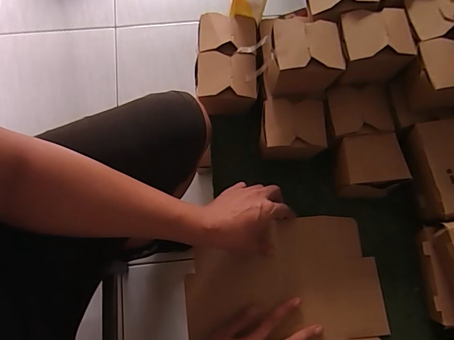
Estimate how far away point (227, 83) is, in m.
0.585
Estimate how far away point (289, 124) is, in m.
0.560
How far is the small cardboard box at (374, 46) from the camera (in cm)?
54.7
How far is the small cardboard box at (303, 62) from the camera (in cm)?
55.0
